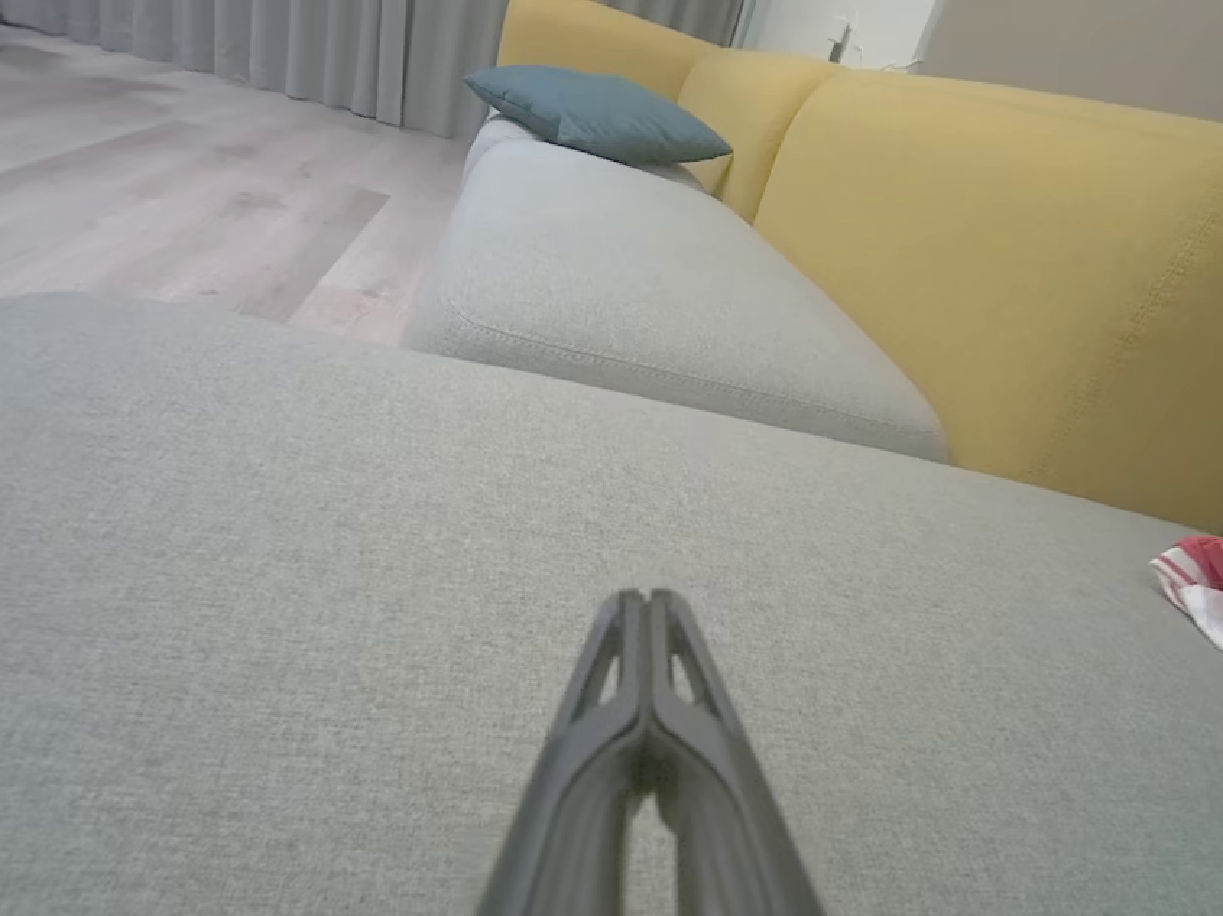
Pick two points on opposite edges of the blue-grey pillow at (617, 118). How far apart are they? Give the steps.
Physical size: about 66.1 cm
Edge pixels: (468, 75), (730, 151)
Apparent size = sqrt((730 - 468)^2 + (151 - 75)^2) = 273 px
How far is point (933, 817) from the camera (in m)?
0.236
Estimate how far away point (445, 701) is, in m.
0.218
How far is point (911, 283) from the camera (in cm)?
93.9
